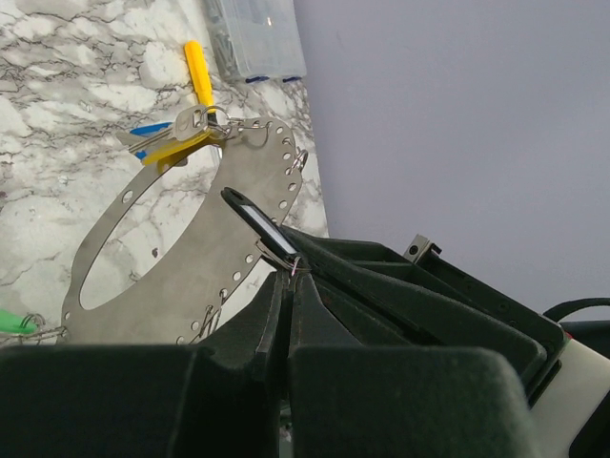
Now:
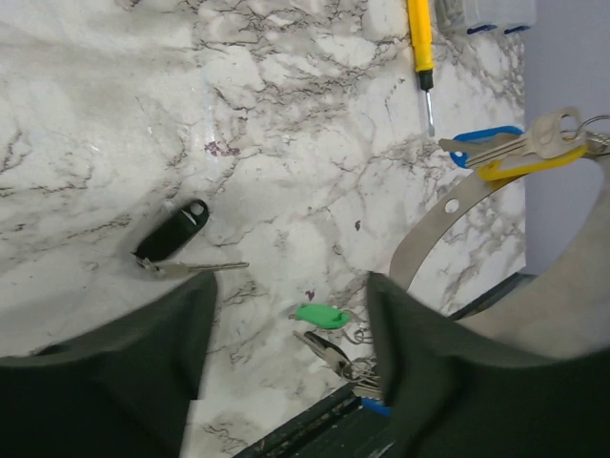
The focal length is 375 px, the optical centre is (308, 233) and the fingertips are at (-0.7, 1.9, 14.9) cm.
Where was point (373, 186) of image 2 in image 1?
[167, 216]
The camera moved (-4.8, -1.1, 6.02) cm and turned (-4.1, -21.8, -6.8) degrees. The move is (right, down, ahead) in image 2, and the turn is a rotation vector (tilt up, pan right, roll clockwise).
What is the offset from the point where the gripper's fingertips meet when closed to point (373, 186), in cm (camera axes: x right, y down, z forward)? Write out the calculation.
Same point in image 1: (167, 216)
Lens distortion: small
With the camera's turn undone = (167, 216) rotated by (4.1, 21.8, 6.8) degrees = (319, 183)
Shift in x = 319 − 373 = -54 px
Pixels from centre = 319 − 308 = 11 px
Depth = (focal length × move right − pixels from centre × move ahead) / shift = (375 × (-4.8) − 11 × 6.02) / (-54) = (-1800 − 66.22) / (-54) = -1866.22 / (-54) = 34.6 cm
Right of the camera = (x − centre x) × depth / focal length = (373 − 308) × 34.6 / 375 = 6.0 cm
Down from the camera = (y − centre y) × depth / focal length = (186 − 233) × 34.6 / 375 = -4.3 cm
From the fingertips = (right, down, depth) − fingertips = (6.0, -4.3, 34.6) − (-0.7, 1.9, 14.9) = (6.7, -6.2, 19.7) cm
Would the fingertips close on that exact spot? no
